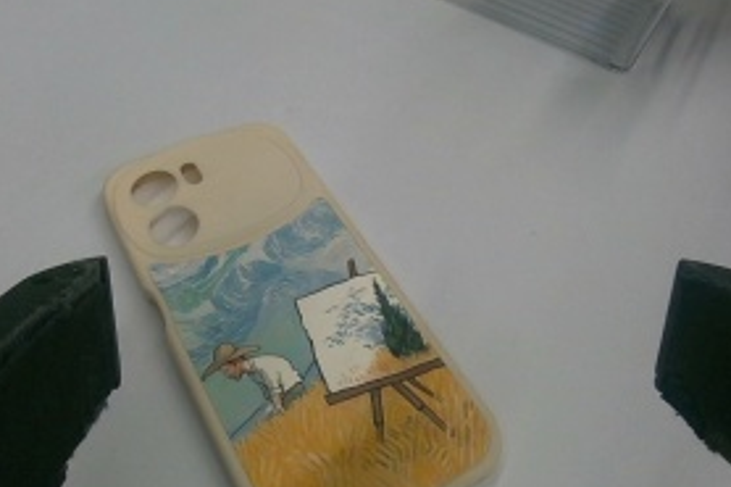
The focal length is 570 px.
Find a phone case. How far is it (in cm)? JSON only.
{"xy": [351, 422], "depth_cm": 18.4}
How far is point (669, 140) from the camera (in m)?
0.295
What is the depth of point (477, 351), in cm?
21.4
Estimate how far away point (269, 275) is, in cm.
21.4
